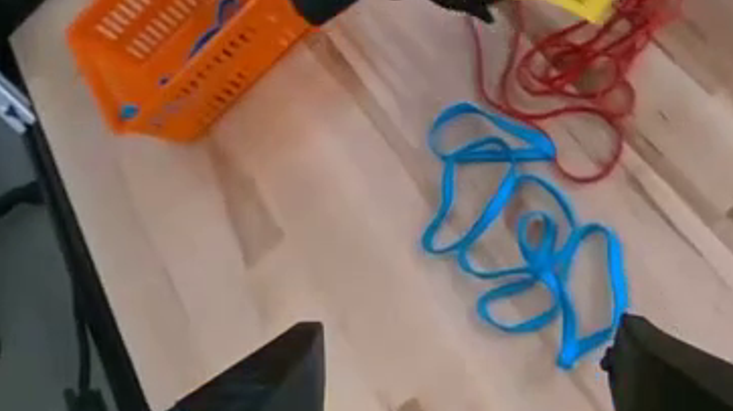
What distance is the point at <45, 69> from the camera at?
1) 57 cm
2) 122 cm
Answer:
1
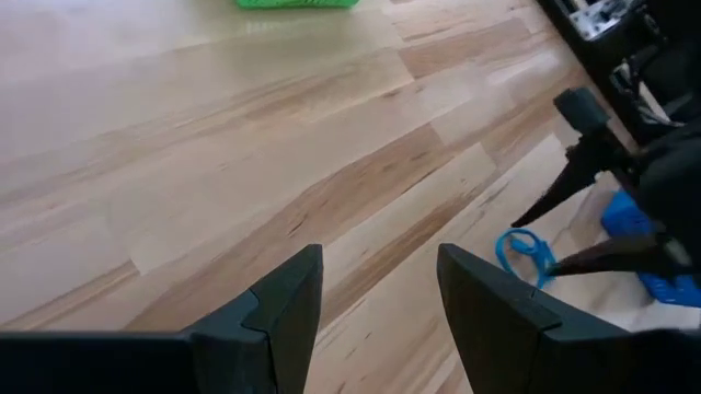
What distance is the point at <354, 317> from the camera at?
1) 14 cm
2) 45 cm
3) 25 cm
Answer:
3
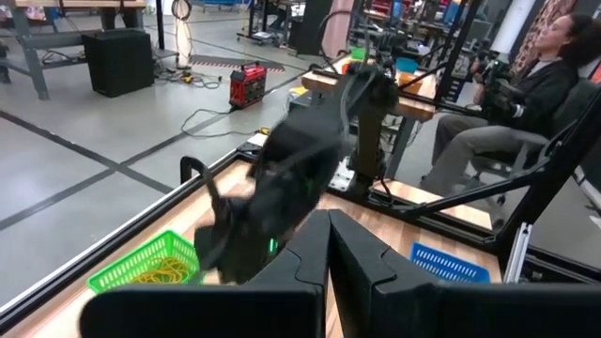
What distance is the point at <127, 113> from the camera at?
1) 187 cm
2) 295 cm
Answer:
2
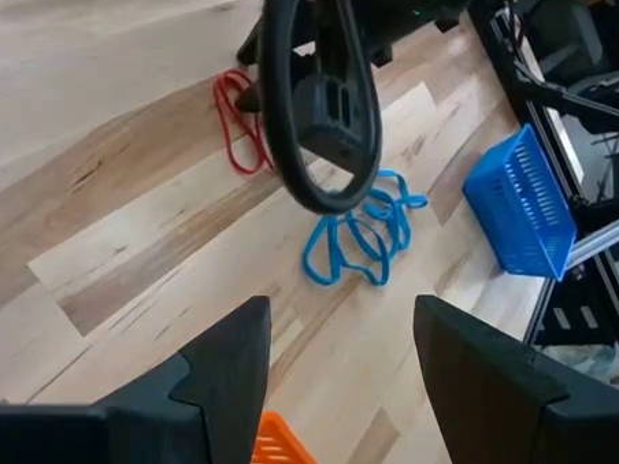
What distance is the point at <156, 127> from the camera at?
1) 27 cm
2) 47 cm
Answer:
1
